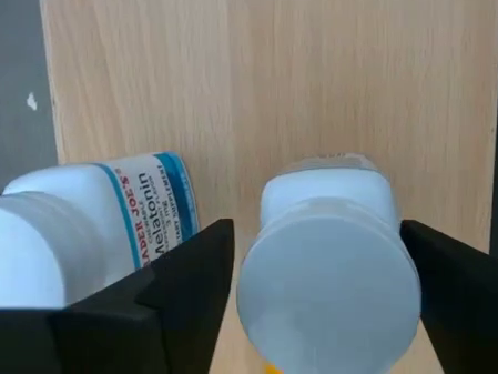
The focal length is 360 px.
closer_to_gripper the white-capped bottle at x=328, y=269 vs the white labelled bottle at x=62, y=230 = white-capped bottle
